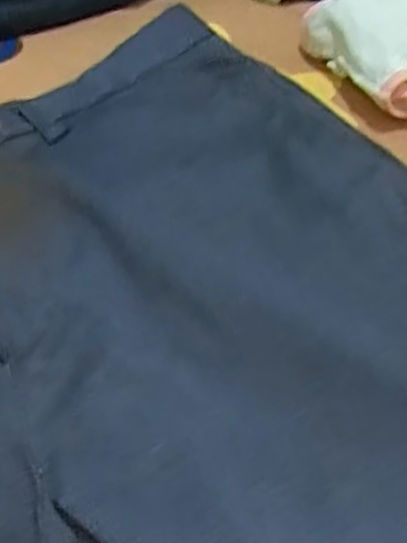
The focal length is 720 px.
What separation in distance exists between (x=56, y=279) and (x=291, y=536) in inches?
6.67

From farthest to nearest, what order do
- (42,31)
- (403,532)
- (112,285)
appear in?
(42,31) → (112,285) → (403,532)

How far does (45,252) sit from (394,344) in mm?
186

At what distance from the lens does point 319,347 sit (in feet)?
1.21

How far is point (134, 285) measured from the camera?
0.38 metres

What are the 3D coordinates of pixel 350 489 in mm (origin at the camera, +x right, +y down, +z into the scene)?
(63, 94, 314)

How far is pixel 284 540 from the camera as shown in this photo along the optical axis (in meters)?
0.29

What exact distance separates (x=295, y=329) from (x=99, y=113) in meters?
0.20

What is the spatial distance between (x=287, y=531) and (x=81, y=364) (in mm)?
122

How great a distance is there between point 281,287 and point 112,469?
141 mm

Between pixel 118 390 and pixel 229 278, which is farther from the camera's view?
pixel 229 278

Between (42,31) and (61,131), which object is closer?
(61,131)

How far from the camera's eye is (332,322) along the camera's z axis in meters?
0.38

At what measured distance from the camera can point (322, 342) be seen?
0.37 meters

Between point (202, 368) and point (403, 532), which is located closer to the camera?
point (403, 532)

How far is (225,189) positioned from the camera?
43.0cm

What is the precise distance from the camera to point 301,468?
0.32m

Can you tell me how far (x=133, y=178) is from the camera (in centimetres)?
42.8

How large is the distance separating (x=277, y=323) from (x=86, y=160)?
0.16 m

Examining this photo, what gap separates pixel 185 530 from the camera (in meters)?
0.29

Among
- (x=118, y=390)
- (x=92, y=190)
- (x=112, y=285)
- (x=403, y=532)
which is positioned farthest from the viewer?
(x=92, y=190)

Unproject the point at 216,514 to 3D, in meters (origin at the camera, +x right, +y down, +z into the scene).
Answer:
(0.005, 0.100, 0.294)

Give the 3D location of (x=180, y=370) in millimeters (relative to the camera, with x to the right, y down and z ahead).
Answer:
(-11, 48, 350)
